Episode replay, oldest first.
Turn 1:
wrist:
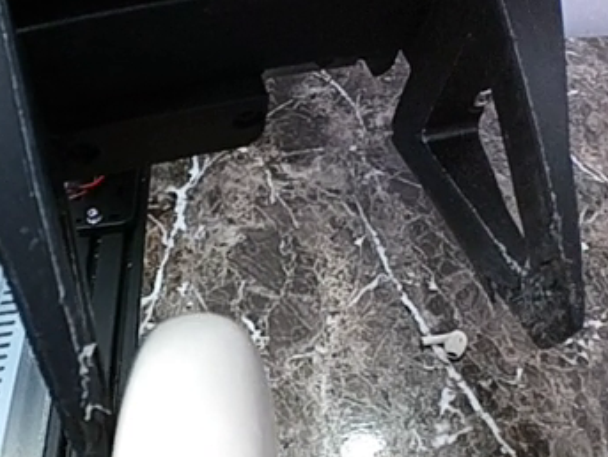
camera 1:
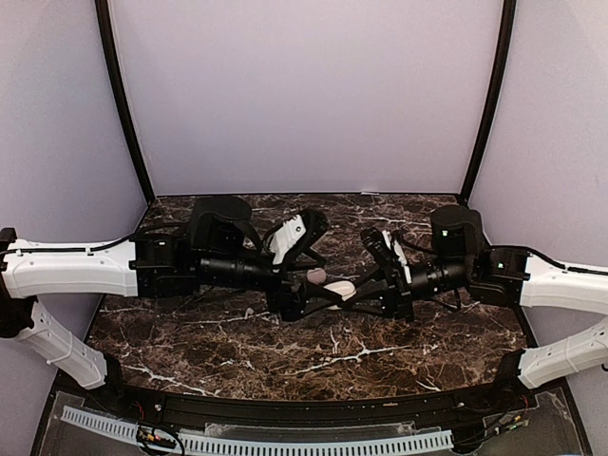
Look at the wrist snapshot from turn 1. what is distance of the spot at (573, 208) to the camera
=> 10.4 cm
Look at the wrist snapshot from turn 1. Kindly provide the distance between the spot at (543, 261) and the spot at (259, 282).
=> 35.8 cm
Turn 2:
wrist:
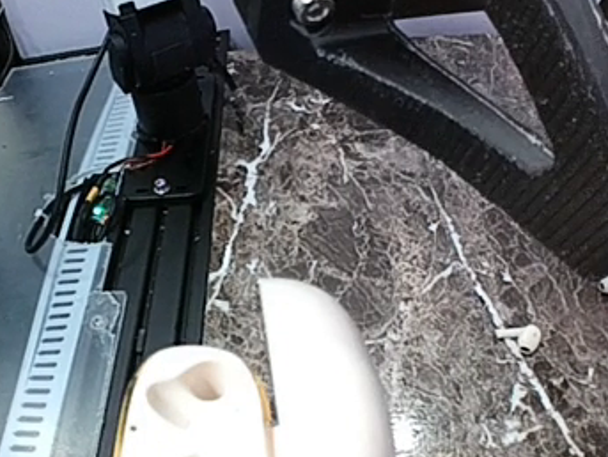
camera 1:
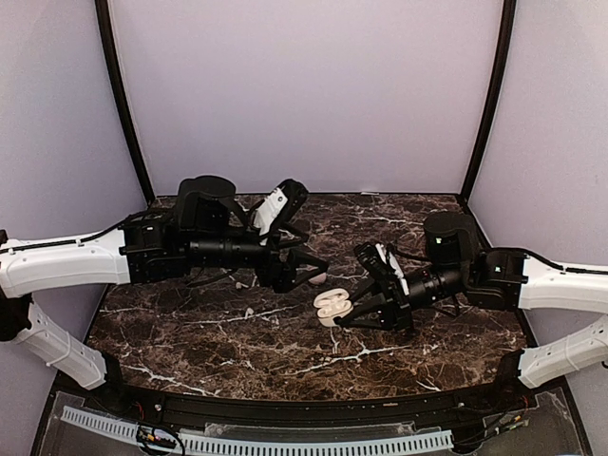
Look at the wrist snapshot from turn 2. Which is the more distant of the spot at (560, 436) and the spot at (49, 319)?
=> The spot at (49, 319)
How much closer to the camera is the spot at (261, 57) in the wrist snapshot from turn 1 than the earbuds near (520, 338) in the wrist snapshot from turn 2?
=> 24.7 cm
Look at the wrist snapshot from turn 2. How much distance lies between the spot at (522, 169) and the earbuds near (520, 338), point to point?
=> 33.2 cm
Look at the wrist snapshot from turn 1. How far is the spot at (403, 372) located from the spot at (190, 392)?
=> 33.2 cm
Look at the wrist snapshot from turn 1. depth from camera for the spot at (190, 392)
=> 8.0 cm
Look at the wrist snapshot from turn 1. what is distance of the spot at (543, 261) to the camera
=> 10.8 cm
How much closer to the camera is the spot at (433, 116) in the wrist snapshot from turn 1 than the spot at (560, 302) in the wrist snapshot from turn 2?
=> 26.7 cm
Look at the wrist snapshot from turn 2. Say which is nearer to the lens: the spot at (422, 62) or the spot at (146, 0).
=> The spot at (422, 62)
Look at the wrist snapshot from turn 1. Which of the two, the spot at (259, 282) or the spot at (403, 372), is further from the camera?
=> The spot at (259, 282)
